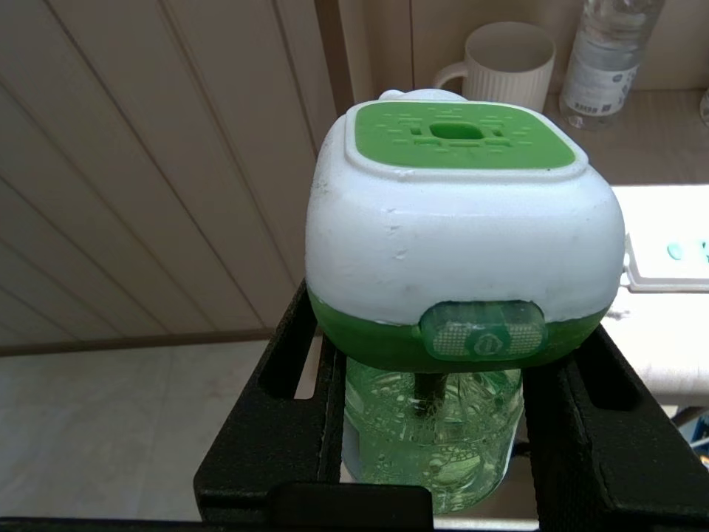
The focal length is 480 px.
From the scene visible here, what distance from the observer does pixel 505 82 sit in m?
0.478

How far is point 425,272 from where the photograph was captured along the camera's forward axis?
0.072 meters

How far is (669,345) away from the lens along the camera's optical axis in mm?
394

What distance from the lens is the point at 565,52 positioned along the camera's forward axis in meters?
0.537

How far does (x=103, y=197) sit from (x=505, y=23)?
2.402 ft

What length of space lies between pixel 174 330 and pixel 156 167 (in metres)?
0.641

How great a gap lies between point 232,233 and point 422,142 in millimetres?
904

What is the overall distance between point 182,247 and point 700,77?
2.979ft

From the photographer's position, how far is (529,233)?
0.072 m

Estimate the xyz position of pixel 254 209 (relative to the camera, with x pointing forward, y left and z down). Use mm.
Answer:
(895, 179, -102)

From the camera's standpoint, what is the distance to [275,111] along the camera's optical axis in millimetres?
704

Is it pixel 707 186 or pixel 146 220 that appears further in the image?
pixel 146 220

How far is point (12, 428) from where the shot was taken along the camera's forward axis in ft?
4.391

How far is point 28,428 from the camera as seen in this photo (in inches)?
52.41

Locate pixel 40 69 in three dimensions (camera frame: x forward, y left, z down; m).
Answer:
(0.680, 0.417, -0.263)

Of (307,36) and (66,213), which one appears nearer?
(307,36)

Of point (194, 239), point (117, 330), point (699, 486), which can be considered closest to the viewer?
point (699, 486)

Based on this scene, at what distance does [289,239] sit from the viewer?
964 mm

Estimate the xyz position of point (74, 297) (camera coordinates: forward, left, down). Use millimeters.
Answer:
(1219, 675, 77)

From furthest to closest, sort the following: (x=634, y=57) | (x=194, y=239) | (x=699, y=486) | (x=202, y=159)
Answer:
1. (x=194, y=239)
2. (x=202, y=159)
3. (x=634, y=57)
4. (x=699, y=486)

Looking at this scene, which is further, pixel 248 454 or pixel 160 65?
pixel 160 65

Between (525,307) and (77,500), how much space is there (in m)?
1.439

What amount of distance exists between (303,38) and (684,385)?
0.559 meters
